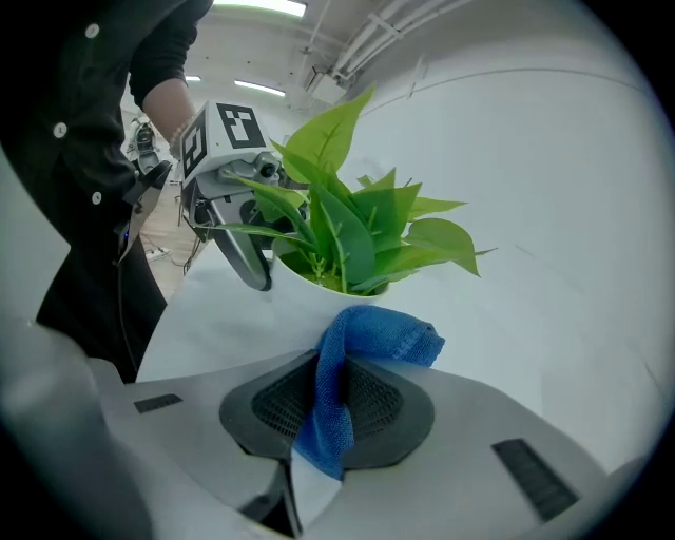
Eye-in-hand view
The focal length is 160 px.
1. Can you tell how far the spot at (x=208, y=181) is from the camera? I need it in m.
0.112 meters
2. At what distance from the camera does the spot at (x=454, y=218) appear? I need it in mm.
676 millimeters
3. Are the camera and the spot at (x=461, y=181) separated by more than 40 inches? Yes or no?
No
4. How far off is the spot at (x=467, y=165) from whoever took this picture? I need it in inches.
23.3 inches
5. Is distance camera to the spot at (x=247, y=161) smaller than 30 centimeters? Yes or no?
Yes
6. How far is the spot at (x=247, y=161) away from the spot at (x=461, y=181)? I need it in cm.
95.5 centimeters
